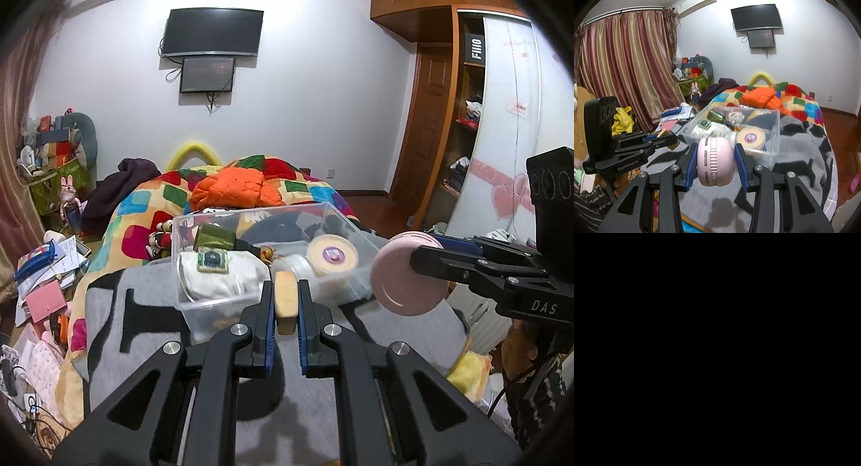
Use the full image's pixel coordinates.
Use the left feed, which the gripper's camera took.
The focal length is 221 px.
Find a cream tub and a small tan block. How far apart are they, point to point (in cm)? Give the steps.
Cream tub: at (334, 256), depth ≈ 26.8 cm
Small tan block: at (285, 300), depth ≈ 10.1 cm
Difference across the image ≈ 5.9 cm
Depth difference = 26.8 - 10.1 = 16.7 cm
Straight-line distance = √(difference across the image² + depth difference²) = √(5.9² + 16.7²) = 17.7 cm
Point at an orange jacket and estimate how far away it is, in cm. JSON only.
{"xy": [233, 190], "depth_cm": 52.2}
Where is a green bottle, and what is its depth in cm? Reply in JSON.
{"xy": [215, 238], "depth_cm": 26.9}
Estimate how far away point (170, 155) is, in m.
1.524
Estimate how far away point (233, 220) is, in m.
0.319
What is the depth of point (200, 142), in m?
1.572
